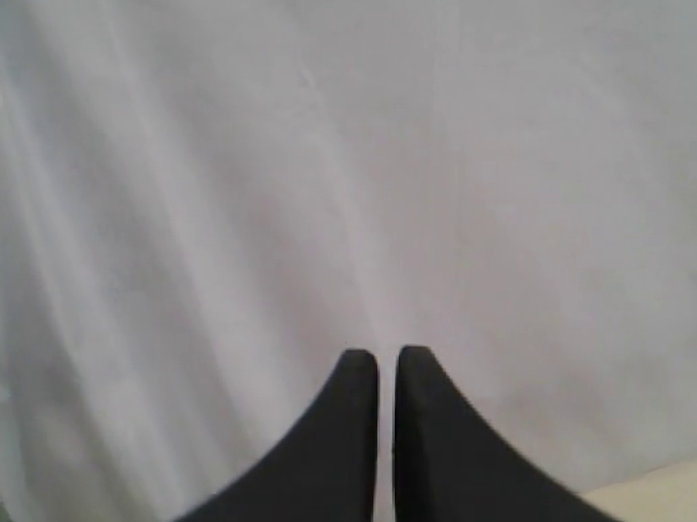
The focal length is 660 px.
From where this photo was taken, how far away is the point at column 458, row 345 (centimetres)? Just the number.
71.7
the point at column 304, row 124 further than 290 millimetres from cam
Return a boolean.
true
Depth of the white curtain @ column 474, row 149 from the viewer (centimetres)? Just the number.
65.9
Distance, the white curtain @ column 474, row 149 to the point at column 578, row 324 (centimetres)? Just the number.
20.9
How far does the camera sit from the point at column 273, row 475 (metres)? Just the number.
0.075
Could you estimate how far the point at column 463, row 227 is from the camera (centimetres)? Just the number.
68.2
